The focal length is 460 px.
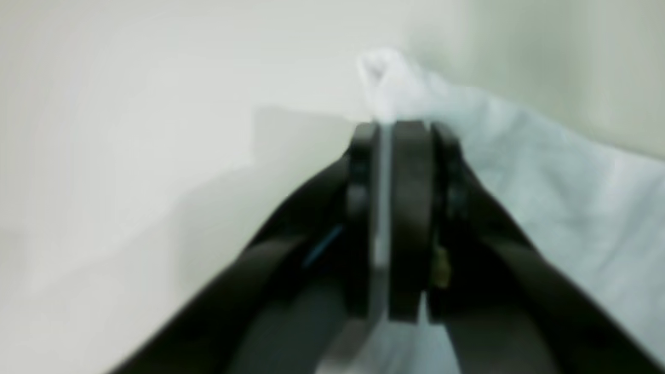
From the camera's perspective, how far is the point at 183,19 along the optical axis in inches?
6.70

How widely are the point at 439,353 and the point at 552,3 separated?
0.148 metres

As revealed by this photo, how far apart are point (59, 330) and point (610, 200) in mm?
193

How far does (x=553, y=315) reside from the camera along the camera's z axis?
6.2cm

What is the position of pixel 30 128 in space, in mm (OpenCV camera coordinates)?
(-94, -19, 163)

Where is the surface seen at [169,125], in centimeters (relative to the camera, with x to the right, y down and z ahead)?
(-5.4, -2.1, 16.7)

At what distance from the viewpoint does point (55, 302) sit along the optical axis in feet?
0.522

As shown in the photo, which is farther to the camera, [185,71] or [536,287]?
[185,71]

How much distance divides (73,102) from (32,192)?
3.1 centimetres

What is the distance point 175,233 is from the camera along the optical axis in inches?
6.46

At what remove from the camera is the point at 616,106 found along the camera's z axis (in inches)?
7.07

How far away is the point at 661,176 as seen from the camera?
164mm

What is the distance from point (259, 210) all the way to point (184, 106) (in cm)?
4.4

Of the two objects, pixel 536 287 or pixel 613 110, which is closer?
pixel 536 287

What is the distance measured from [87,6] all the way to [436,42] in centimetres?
12.2

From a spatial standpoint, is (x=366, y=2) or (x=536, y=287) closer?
(x=536, y=287)

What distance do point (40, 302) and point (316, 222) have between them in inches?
4.53

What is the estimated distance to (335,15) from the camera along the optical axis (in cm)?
17.6

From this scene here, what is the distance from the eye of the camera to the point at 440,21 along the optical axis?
0.586 ft

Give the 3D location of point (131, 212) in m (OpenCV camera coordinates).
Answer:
(-0.064, 0.008, 0.164)

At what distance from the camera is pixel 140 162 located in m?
0.165
